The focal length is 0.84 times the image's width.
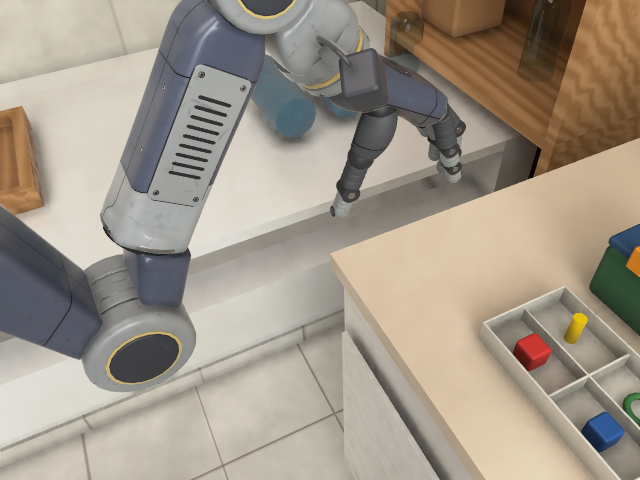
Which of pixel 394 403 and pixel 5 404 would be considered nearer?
pixel 394 403

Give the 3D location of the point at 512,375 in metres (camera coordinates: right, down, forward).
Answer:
(0.227, 0.160, 0.638)

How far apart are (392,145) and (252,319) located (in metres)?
0.578

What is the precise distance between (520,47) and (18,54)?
154.7 cm

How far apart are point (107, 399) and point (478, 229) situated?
1.027 m

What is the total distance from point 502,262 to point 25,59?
1673 mm

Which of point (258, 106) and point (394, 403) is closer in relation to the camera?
point (394, 403)

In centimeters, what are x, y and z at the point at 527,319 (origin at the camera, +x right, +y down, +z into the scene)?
(26.2, 10.0, 68.3)

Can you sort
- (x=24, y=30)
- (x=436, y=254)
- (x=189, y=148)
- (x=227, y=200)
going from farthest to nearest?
(x=24, y=30) > (x=227, y=200) > (x=436, y=254) > (x=189, y=148)

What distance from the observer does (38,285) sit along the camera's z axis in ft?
1.184

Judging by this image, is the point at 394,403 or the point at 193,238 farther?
the point at 193,238

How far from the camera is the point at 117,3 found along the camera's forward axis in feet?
5.781

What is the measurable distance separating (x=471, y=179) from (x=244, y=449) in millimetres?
974

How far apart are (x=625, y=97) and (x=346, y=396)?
901mm

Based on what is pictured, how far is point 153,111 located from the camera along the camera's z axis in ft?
1.161

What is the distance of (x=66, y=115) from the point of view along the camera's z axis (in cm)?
156.7

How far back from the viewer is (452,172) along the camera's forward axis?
19.74 inches

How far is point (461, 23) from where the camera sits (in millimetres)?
1561

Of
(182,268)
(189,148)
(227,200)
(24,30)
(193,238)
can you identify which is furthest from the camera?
(24,30)

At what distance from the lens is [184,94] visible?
33.6 cm

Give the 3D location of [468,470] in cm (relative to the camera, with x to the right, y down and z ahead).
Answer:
(16.3, 25.3, 59.5)

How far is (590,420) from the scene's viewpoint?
1.862 feet

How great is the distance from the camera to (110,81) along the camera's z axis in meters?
1.701
